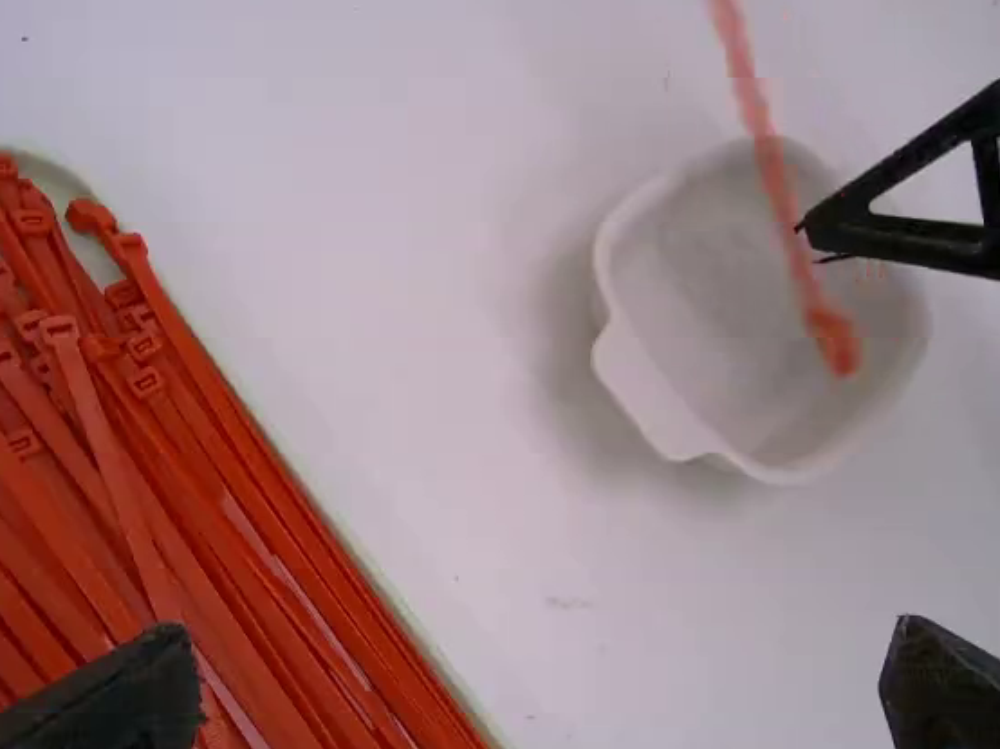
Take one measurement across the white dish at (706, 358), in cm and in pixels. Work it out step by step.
True size ≈ 15.0 cm
Edge pixels: (607, 219), (864, 429)
Apparent size = √((864 − 607)² + (429 − 219)²) = 332 px
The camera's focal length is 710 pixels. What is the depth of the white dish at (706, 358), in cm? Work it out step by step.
Depth = focal length × true size ÷ apparent size = 710 × 15.0 ÷ 332 = 32.1 cm
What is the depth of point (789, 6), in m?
0.52
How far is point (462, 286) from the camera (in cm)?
30.3
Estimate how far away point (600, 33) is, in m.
0.41
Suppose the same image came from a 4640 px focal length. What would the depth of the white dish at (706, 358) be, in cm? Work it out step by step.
Depth = focal length × true size ÷ apparent size = 4640 × 15.0 ÷ 332 = 209.6 cm
